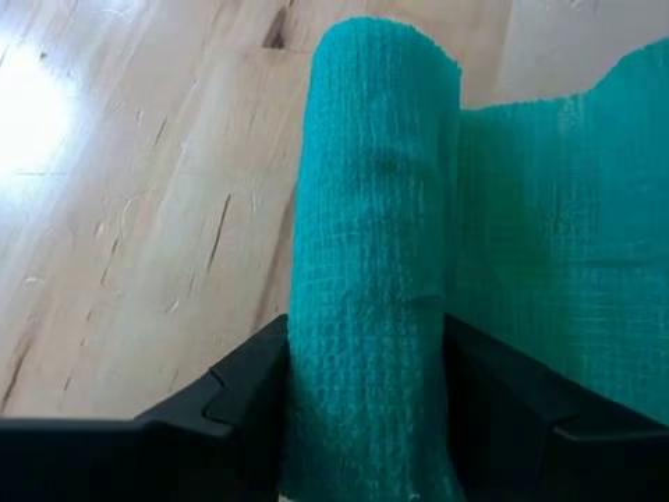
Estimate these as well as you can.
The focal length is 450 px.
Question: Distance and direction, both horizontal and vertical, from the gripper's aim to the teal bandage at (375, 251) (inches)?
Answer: right by 0.1 inches, then up by 1.1 inches

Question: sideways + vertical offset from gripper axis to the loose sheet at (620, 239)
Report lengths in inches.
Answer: right by 2.4 inches, then up by 0.9 inches

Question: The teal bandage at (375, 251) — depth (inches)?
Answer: 3.3 inches

